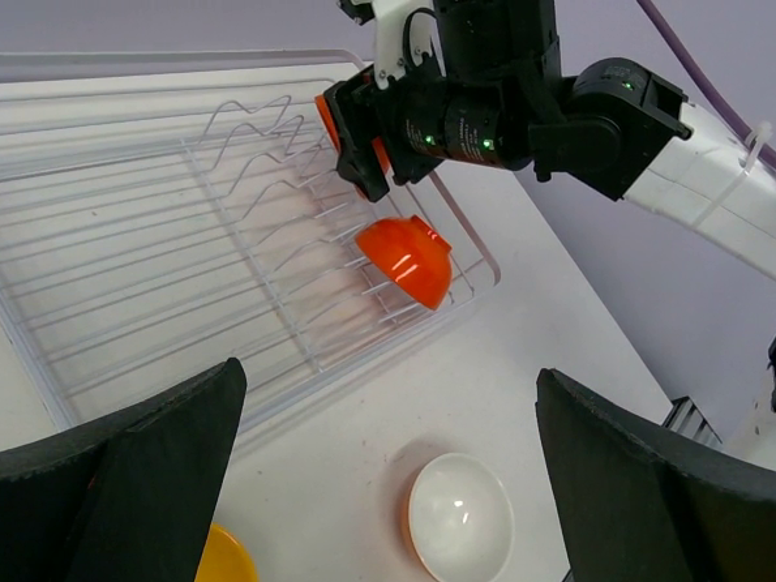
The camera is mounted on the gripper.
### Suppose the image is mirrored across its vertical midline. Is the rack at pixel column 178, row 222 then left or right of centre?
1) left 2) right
2) right

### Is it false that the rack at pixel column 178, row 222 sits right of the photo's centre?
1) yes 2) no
1) yes

